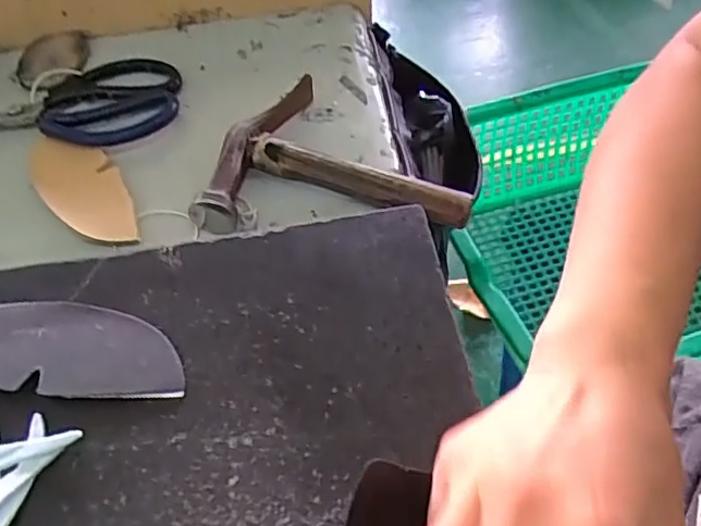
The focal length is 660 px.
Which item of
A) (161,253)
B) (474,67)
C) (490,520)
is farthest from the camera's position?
(474,67)

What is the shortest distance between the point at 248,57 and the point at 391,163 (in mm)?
176

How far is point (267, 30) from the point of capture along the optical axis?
0.560 meters

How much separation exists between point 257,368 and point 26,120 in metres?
0.309

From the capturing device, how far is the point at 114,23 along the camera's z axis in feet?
1.899

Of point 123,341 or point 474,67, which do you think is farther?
point 474,67

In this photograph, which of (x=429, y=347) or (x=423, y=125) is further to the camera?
(x=423, y=125)

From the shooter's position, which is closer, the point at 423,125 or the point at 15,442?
the point at 15,442

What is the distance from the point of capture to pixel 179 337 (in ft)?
1.106

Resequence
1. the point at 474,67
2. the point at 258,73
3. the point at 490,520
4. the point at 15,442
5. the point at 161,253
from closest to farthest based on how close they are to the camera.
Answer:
the point at 490,520 → the point at 15,442 → the point at 161,253 → the point at 258,73 → the point at 474,67

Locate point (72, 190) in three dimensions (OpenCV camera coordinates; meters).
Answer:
(-0.188, -0.049, 0.441)

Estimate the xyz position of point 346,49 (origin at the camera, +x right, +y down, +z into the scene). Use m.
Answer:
(-0.003, -0.177, 0.540)

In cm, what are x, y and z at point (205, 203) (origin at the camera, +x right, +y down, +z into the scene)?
(-8.9, -3.7, 40.3)

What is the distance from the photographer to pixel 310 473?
28.9 cm

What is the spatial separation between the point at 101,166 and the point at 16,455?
0.745ft

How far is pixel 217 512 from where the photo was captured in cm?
28.1

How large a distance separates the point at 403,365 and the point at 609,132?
0.160 metres

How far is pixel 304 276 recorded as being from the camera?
357 millimetres

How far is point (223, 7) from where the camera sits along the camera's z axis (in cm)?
59.1

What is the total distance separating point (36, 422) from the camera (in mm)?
310

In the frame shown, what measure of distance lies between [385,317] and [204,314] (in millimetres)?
96

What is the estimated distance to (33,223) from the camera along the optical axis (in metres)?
0.431

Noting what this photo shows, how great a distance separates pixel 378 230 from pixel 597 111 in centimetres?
52.8
